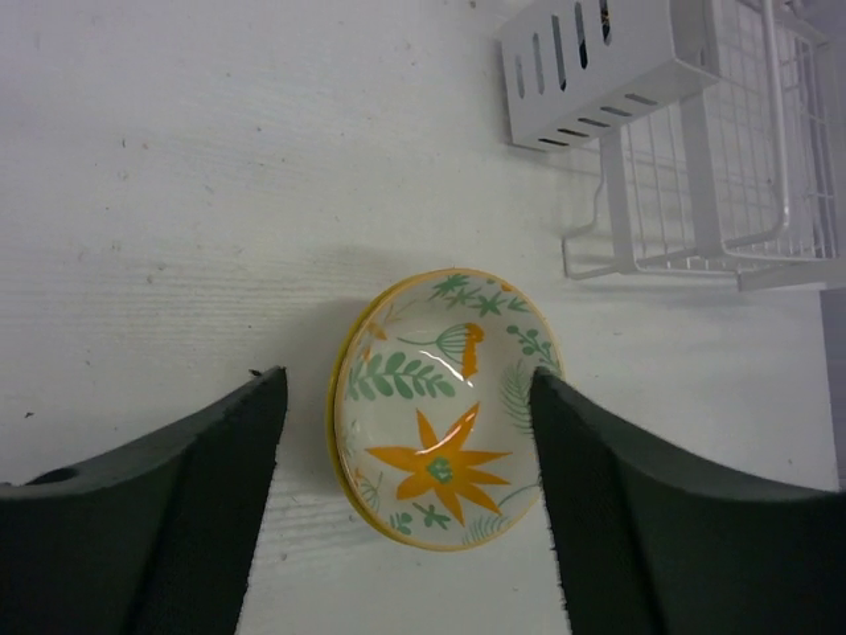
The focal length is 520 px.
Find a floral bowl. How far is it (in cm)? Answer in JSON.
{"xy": [432, 446], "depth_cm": 26.3}
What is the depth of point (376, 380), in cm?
24.7
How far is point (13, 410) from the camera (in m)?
0.19
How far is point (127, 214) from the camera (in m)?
0.21
